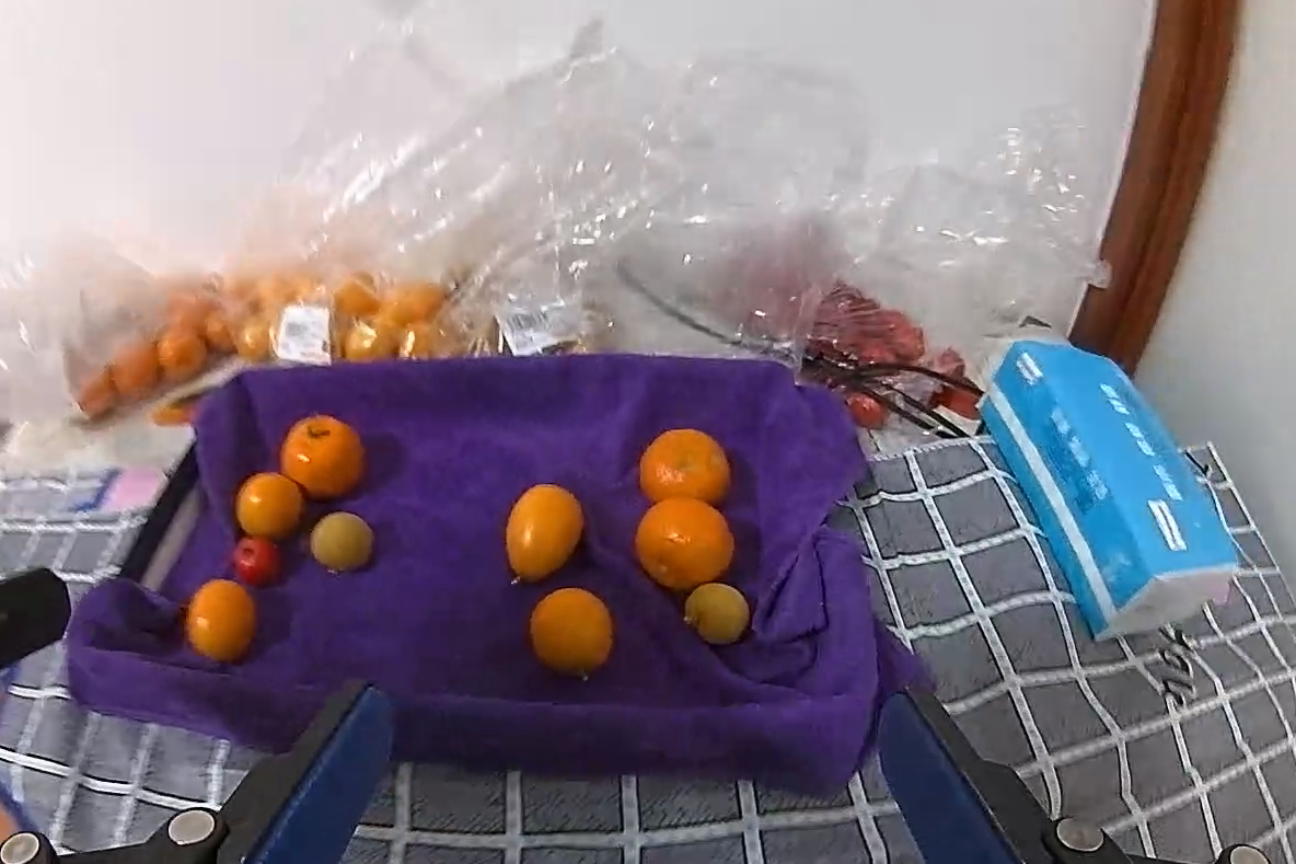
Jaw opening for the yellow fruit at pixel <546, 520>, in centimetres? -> 3.2 centimetres
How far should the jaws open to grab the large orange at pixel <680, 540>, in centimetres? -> 4.0 centimetres
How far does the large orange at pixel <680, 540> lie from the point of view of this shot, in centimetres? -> 26.8 centimetres
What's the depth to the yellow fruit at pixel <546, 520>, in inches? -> 11.1 inches
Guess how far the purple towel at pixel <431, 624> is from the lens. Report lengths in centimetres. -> 27.4 centimetres
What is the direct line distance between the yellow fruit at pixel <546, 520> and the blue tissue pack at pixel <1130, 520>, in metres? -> 0.258 metres
